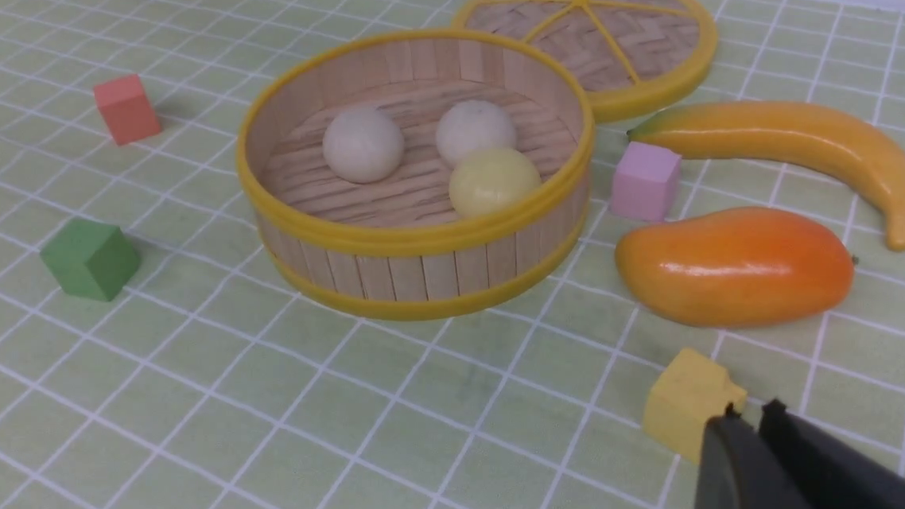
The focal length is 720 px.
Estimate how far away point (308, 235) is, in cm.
39.9
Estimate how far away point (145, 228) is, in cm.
50.2
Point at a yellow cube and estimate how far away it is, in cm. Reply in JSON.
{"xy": [686, 402], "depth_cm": 33.7}
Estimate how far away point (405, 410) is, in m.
0.385
